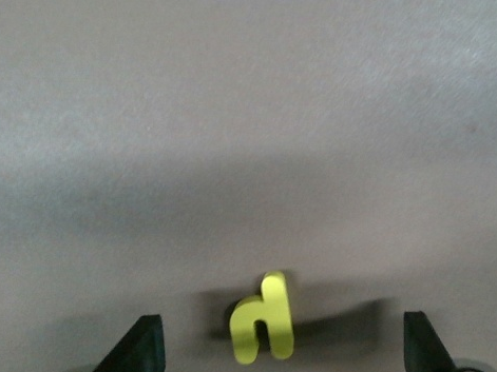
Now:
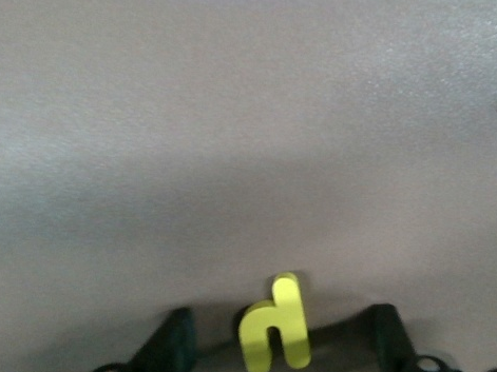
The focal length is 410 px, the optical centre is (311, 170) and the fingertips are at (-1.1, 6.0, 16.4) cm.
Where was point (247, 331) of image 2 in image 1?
[236, 323]
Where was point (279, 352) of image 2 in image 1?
[265, 343]
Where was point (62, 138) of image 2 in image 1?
[76, 141]
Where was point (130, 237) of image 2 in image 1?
[133, 233]
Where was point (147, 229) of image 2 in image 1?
[149, 227]
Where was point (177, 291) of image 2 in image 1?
[173, 284]
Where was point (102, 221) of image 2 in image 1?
[109, 218]
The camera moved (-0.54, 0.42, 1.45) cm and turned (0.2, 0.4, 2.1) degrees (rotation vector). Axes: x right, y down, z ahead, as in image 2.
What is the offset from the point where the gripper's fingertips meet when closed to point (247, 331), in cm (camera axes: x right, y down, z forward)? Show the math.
Same point in image 1: (236, 323)
Lens distortion: small
Corrected for the turn = (236, 323) rotated by (-0.2, -0.4, -2.1) degrees = (239, 328)
Shift in x = 239 - 247 = -8 px, too small to triangulate
Depth by eye ~ 14.2 cm
Right of the camera = (x - centre x) * depth / focal length = (247 - 311) * 14.2 / 410 = -2.2 cm
Down from the camera = (y - centre y) * depth / focal length = (331 - 170) * 14.2 / 410 = 5.6 cm
Offset = (right, down, depth) - fingertips = (-2.2, 5.6, 14.2) - (-1.1, 6.0, 16.4) = (-1.1, -0.4, -2.2) cm
Is that point where the fingertips would close? yes
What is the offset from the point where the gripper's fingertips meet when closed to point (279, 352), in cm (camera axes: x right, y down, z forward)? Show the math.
Same point in image 1: (265, 343)
Lens distortion: small
Corrected for the turn = (265, 343) rotated by (-0.2, -0.4, -2.1) degrees = (268, 346)
Shift in x = 268 - 279 = -11 px
Pixels from centre = 268 - 311 = -43 px
Depth = (focal length * move right - pixels from centre * move ahead) / shift = (410 * (-0.54) - (-43) * 1.45) / (-11) = (-221.4 - (-62.35)) / (-11) = -159.05 / (-11) = 14.5 cm
Right of the camera = (x - centre x) * depth / focal length = (279 - 311) * 14.5 / 410 = -1.1 cm
Down from the camera = (y - centre y) * depth / focal length = (352 - 170) * 14.5 / 410 = 6.4 cm
Offset = (right, down, depth) - fingertips = (-1.1, 6.4, 14.5) - (-1.1, 6.0, 16.4) = (0.0, 0.4, -1.9) cm
Is that point where the fingertips would close? yes
